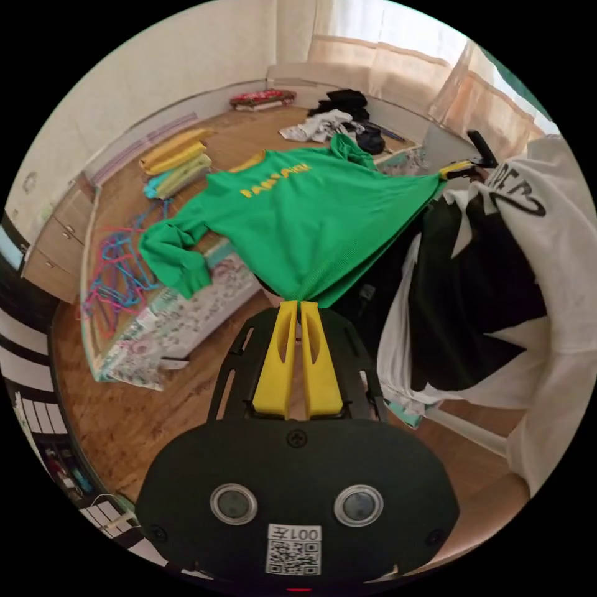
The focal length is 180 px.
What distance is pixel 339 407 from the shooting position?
2.42 inches

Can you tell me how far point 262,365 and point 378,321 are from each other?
234mm

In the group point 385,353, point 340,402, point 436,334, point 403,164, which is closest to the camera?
point 340,402

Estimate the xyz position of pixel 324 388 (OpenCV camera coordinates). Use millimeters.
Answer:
(10, 36, 68)

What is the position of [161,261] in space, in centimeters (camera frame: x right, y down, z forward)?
(-36.2, -10.8, 36.1)

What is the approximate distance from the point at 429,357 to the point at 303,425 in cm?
22.5

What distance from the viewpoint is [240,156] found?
614 mm

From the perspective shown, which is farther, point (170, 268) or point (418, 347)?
point (170, 268)

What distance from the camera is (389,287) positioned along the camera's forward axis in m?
0.265

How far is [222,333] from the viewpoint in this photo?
0.905 metres

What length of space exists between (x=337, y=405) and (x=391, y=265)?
27.4cm

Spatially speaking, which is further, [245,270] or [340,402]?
[245,270]

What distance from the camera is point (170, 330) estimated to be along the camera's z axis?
0.466 m

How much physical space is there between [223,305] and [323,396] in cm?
64.3

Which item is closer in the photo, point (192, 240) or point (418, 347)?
point (418, 347)

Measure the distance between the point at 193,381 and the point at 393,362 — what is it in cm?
99.4

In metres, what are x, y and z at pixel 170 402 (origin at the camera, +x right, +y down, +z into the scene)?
(-0.773, 0.586, 0.757)

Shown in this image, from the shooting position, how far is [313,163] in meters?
0.534

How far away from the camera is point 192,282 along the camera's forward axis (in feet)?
1.338

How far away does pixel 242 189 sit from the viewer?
1.544 ft

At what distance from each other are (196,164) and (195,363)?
97.2cm

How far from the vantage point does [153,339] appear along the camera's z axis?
1.396 feet

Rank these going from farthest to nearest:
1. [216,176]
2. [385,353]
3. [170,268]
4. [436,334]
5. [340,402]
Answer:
[216,176]
[170,268]
[385,353]
[436,334]
[340,402]
